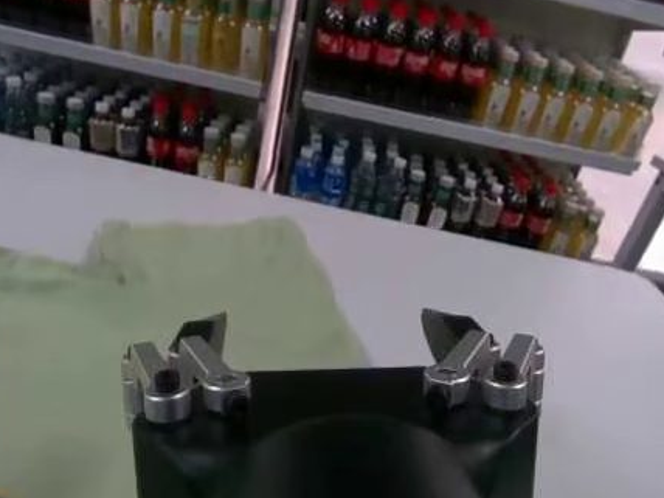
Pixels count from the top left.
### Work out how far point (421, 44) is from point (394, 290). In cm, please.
96.5 cm

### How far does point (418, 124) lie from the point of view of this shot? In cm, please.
125.3 cm

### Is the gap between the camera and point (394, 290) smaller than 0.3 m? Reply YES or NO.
NO

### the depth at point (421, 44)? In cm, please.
121.4 cm

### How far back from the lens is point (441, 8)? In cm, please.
136.4 cm

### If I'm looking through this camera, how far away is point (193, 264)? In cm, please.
39.1 cm

